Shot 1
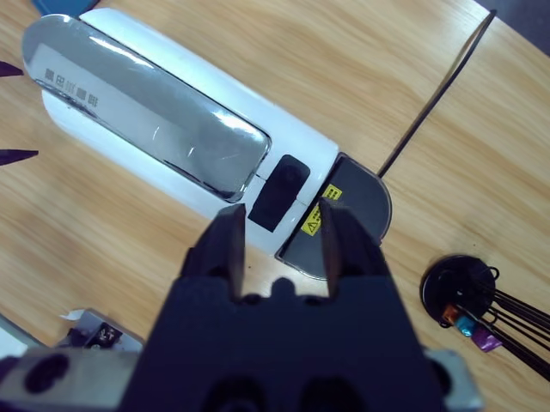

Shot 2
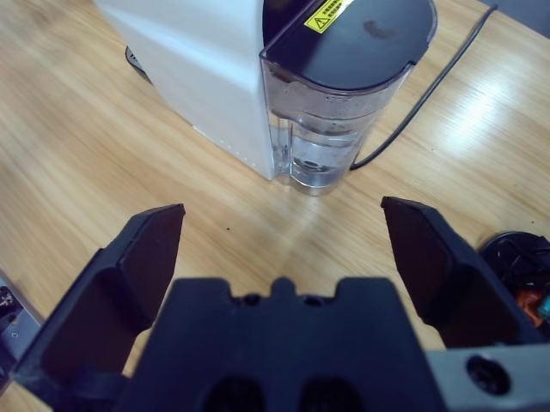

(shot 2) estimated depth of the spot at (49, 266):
280 mm
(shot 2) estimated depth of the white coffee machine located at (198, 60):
174 mm
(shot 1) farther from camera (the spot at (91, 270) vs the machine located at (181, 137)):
the spot at (91, 270)
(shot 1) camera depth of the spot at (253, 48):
363 mm
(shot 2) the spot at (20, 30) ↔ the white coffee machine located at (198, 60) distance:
466 mm
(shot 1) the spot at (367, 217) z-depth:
213 mm
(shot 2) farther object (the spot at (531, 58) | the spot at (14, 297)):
the spot at (531, 58)
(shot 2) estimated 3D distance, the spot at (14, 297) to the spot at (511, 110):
619 mm
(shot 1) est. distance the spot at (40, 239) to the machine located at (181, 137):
410 mm
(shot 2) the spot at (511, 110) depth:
317 mm
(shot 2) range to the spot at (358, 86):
131 mm
